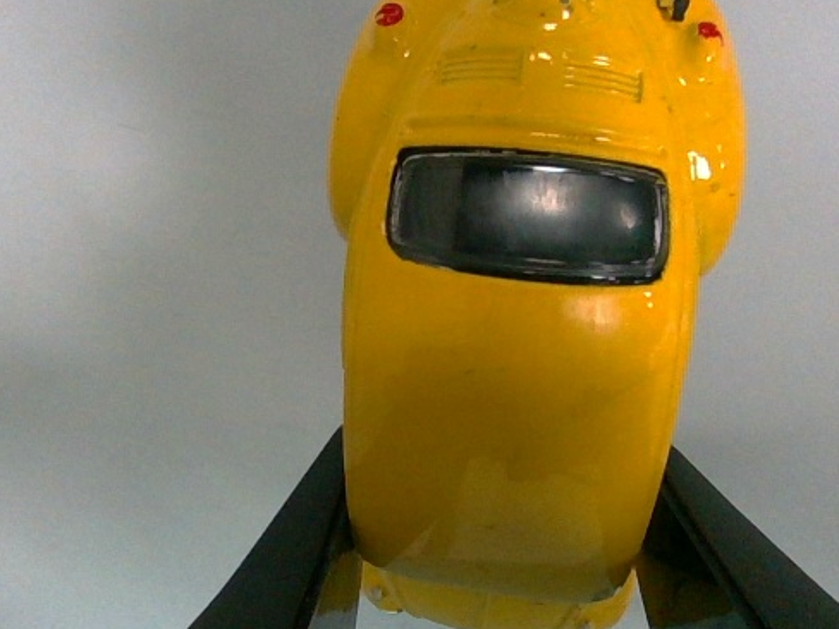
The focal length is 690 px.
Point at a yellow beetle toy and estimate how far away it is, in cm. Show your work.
Pixel: (532, 382)
Endpoints: (345, 274), (696, 306)
Span in the image = √((696 - 345)² + (306 - 274)²) = 352 px
Actual span ≈ 3.5 cm
Distance from the camera = focal length × actual span / span in the image = 690 × 3.5 / 352 = 6.9 cm
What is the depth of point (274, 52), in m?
0.145
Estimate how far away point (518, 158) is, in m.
0.064
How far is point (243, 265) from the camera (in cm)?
16.9
